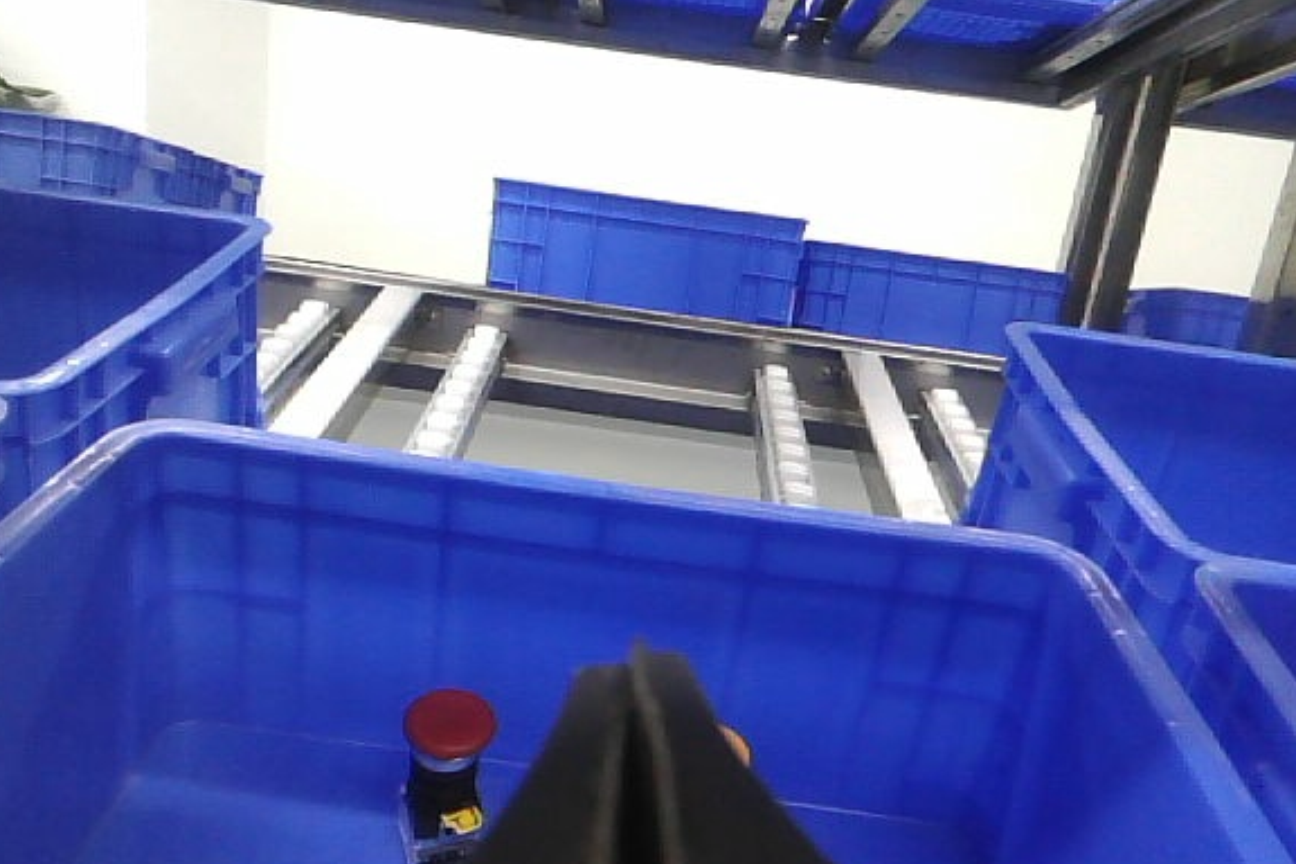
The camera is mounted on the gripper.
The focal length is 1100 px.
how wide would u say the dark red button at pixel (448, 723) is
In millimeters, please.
37 millimeters
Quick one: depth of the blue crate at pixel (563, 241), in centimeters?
150.6 centimeters
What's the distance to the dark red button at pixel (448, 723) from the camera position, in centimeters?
46.6 centimeters
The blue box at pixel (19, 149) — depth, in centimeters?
148.4 centimeters
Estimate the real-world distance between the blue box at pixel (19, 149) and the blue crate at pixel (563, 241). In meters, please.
0.731 meters
